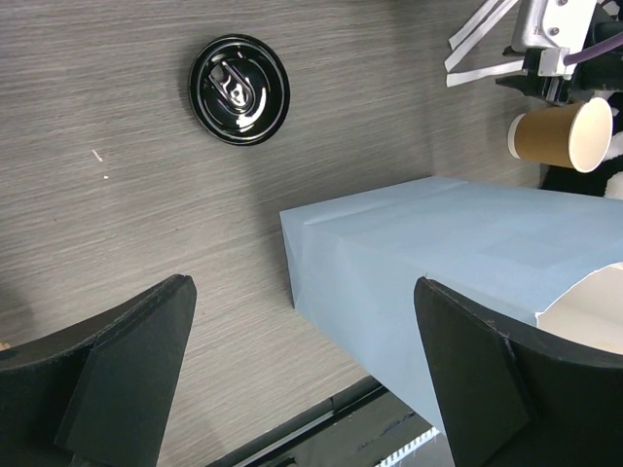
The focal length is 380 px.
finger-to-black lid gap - 24 centimetres
